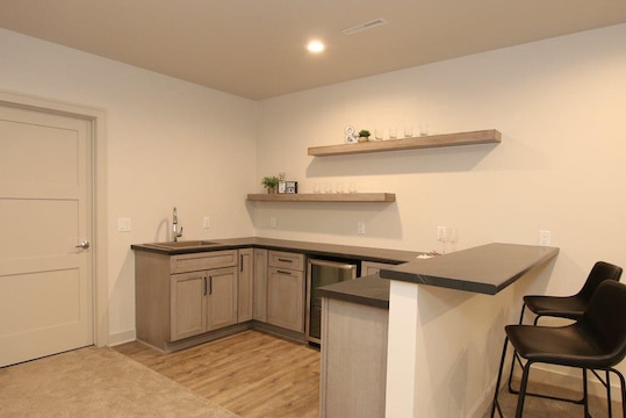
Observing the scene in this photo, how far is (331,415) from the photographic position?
206 cm

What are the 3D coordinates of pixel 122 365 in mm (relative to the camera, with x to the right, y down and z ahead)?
(-1549, 1270, 3260)

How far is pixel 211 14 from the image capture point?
9.10 ft

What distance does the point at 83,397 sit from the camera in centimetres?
269

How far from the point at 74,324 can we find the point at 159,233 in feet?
3.60

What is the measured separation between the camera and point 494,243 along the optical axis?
11.0 ft

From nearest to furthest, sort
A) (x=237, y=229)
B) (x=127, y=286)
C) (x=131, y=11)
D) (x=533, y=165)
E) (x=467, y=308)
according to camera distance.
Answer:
(x=467, y=308), (x=131, y=11), (x=533, y=165), (x=127, y=286), (x=237, y=229)

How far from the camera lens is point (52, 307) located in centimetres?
343

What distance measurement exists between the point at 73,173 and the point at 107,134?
18.0 inches

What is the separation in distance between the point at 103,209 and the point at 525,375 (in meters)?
3.42

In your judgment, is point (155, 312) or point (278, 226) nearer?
point (155, 312)

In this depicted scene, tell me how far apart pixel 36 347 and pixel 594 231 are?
4.46 m

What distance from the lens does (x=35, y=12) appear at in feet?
9.06

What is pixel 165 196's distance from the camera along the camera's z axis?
4.13 m

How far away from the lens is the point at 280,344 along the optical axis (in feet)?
12.8

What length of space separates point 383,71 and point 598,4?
1.73m

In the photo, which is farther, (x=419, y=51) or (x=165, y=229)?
(x=165, y=229)

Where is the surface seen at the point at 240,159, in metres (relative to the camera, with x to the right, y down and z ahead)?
(-0.87, -0.59, 4.96)

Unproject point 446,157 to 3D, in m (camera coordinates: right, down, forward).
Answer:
(1.17, -0.45, 3.66)

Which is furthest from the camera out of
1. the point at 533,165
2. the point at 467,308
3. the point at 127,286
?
the point at 127,286

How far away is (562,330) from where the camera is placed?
2.21 meters

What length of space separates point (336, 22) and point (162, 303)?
269 cm

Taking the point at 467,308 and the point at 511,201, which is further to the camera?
the point at 511,201
